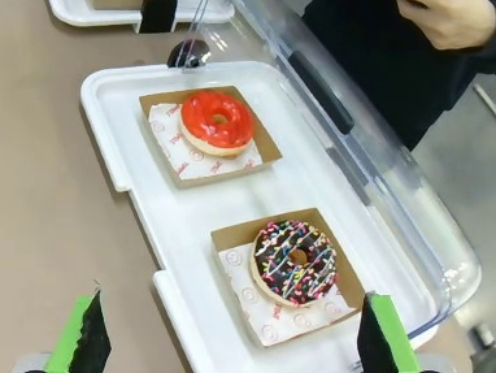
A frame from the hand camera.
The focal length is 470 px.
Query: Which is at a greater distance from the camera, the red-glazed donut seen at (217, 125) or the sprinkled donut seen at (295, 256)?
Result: The more distant is the red-glazed donut.
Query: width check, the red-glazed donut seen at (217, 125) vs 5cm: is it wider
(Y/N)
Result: Y.
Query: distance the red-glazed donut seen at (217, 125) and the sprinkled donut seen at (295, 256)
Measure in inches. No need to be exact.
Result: Just about 7in.
